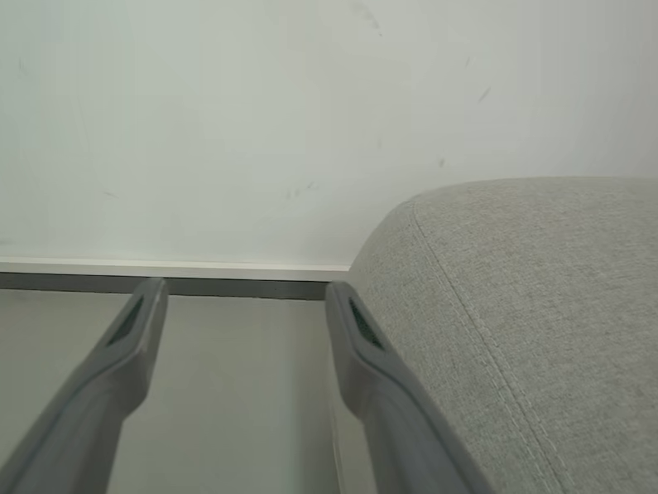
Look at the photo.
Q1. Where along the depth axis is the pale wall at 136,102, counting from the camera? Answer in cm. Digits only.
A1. 50.2

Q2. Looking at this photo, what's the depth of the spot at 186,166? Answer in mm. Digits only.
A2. 558

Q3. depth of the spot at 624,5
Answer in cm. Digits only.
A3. 51.3

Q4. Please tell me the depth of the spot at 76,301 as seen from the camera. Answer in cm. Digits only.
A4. 63.6

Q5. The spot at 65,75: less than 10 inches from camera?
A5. No.

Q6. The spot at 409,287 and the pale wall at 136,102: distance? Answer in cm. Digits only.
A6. 43.2

